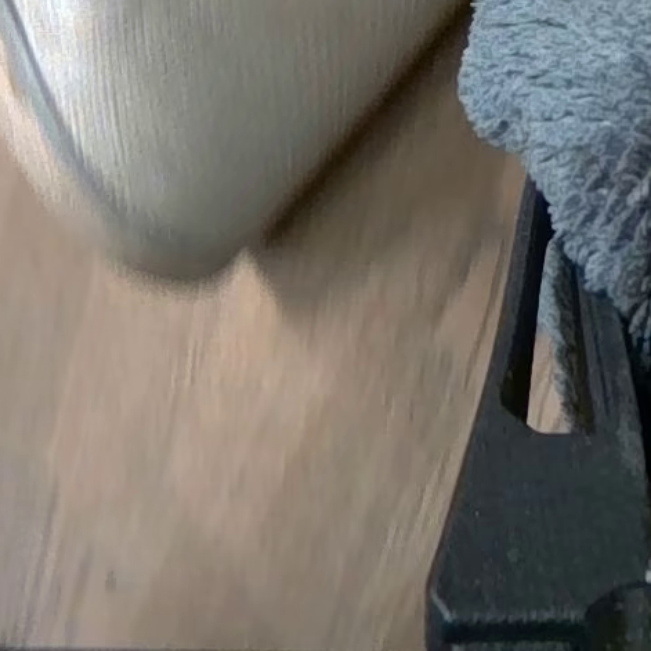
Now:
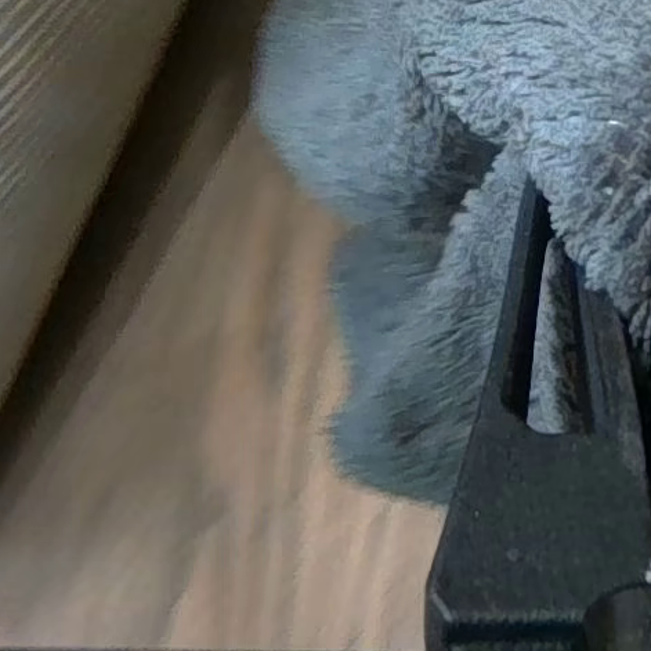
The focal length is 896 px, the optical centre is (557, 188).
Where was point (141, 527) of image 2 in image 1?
[432, 241]
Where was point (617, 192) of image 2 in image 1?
moved
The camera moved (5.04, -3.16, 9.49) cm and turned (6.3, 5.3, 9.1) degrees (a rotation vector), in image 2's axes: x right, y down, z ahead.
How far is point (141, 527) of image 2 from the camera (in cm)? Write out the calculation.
Same point in image 1: (432, 241)
Lens distortion: small
With the camera's turn undone = (432, 241) rotated by (-6.3, -5.3, -9.1) degrees = (362, 369)
Shift in x = 362 - 141 = 221 px
Pixels from centre = 362 - 557 = -195 px
Depth = (focal length * move right - pixels from centre * move ahead) / shift = (896 * 5.04 - (-195) * 9.49) / 221 = (4515.84 - (-1850.55)) / 221 = 6366.39 / 221 = 28.8 cm
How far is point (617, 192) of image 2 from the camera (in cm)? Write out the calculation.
Same point in image 1: it moved, so can't triangulate
Estimated depth ≈ 10.1 cm
